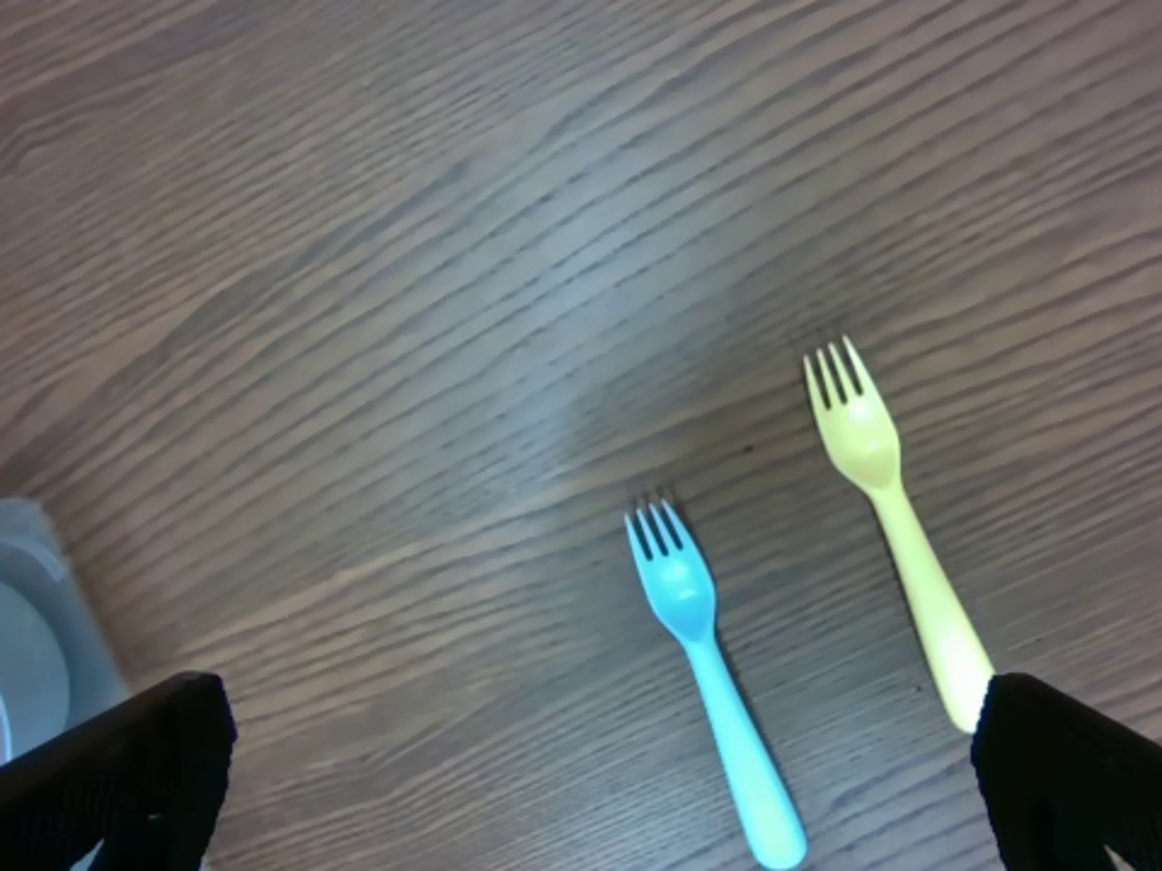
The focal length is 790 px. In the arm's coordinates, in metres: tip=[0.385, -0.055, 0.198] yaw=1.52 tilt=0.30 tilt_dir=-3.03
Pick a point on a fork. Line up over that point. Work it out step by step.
Fork: pixel (671, 564)
Spot straight below the gripper: (621, 453)
Error right in the image ≈ 0.019 m
Error up in the image ≈ -0.040 m
Image right, in the arm's axes = (cos(yaw), sin(yaw)) = (cos(1.52), sin(1.52)) = (0.051, 0.999)
Image up, in the arm's axes = (-sin(yaw), cos(yaw)) = (-0.999, 0.051)
Move = error right × image right + error up × image up = 0.019 × (0.051, 0.999) + (-0.040) × (-0.999, 0.051) = (0.041, 0.017) m
Goal = tip + move = (0.385, -0.055) + (0.041, 0.017) = (0.426, -0.038) m
Length of the move = √(0.041² + 0.017²) = 0.044 m
Already lined up (within 0.02 m)? 0.044 ≥ 0.02, so no
